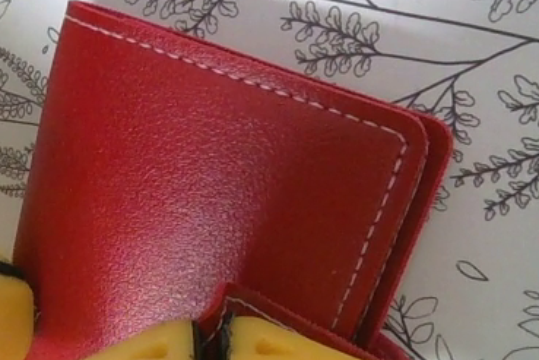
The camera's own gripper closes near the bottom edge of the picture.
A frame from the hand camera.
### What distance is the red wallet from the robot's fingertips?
3.1 centimeters

